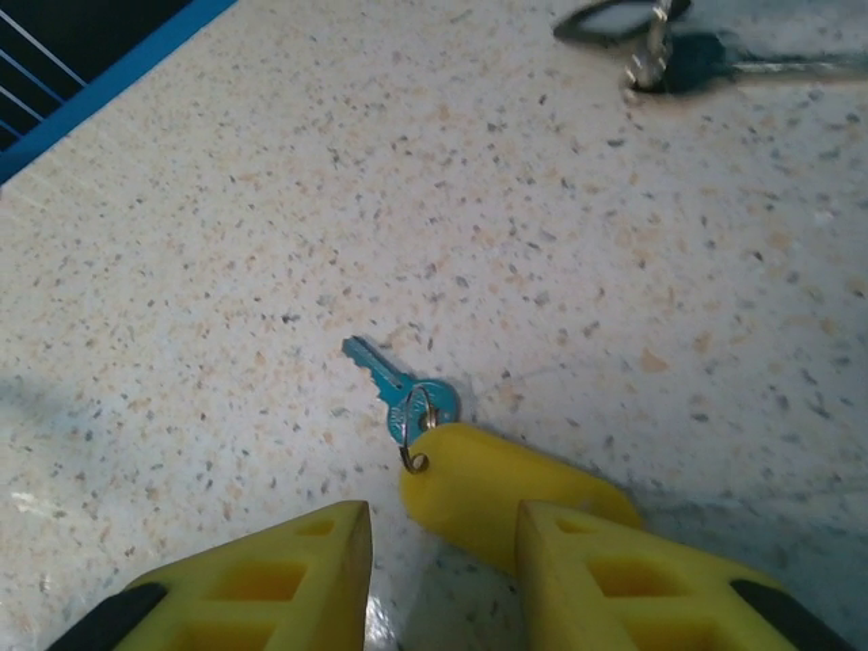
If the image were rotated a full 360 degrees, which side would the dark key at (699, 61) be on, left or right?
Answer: Right.
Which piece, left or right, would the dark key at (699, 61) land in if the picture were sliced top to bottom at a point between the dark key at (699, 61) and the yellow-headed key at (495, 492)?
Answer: Right.
